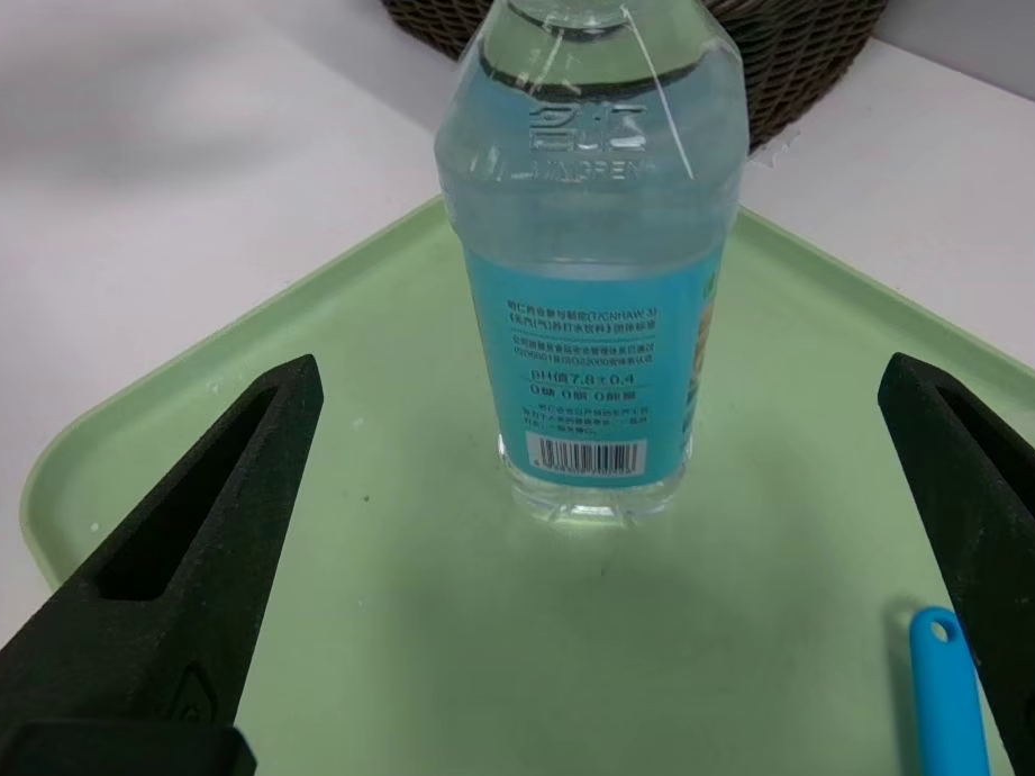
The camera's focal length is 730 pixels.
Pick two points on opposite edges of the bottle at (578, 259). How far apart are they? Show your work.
Physical span ≈ 5.1 cm
Edges: (465, 259), (719, 259)
Apparent span = 719 − 465 = 254 px
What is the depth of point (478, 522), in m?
0.228
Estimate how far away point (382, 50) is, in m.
0.404
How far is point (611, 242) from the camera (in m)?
0.135
